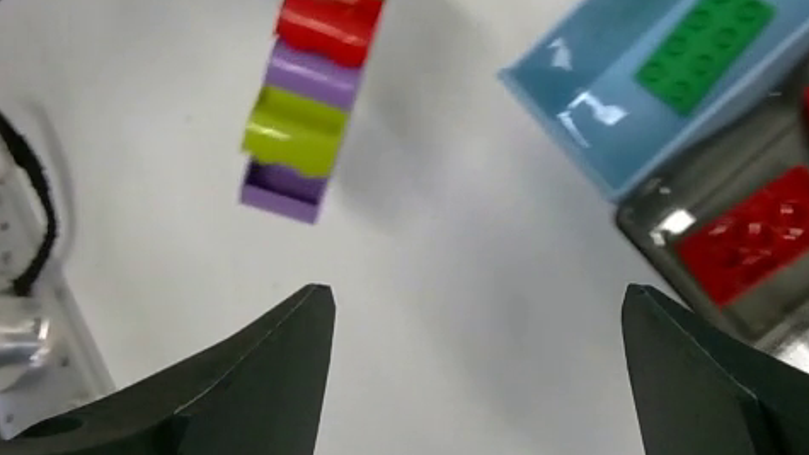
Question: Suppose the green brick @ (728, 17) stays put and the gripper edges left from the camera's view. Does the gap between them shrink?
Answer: no

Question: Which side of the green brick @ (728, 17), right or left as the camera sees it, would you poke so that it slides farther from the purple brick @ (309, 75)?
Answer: left

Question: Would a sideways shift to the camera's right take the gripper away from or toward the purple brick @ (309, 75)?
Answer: away from

